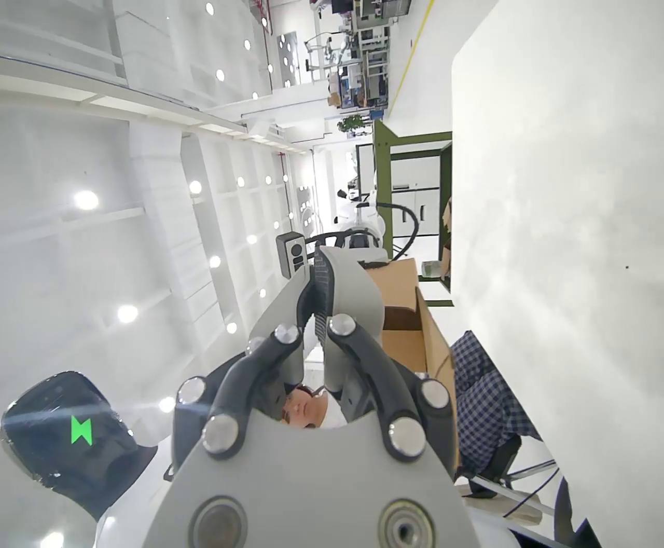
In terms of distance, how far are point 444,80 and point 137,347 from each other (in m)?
4.867

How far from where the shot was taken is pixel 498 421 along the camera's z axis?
0.665m

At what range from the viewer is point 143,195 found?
3.715 metres

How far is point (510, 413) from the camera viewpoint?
2.124 feet

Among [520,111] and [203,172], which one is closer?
[520,111]

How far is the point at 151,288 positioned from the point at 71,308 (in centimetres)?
104.3

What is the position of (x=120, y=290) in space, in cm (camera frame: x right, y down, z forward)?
(-312.5, 49.5, 346.1)

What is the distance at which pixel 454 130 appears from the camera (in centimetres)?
53.4

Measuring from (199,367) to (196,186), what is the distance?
332.9cm

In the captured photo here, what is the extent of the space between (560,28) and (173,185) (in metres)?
4.819

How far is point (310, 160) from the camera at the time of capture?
6284 millimetres

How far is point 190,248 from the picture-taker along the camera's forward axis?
425.6 cm

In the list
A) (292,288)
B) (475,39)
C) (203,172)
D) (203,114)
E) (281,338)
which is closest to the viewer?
(281,338)

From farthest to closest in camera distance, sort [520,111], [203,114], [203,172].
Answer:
[203,172] > [203,114] > [520,111]

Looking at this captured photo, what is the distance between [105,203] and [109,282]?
1.179 metres

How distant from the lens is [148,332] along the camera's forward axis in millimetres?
3670

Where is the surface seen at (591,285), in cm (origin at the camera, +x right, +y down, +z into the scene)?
(25.8, 2.8, 22.8)

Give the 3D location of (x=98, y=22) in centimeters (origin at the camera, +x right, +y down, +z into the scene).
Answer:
(-325.9, -326.8, 293.2)

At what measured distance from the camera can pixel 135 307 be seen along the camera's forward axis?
11.629 feet

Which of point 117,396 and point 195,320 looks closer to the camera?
point 117,396

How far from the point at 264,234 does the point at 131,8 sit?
4429 mm

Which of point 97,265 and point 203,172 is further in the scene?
point 203,172

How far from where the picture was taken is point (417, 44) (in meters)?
2.063
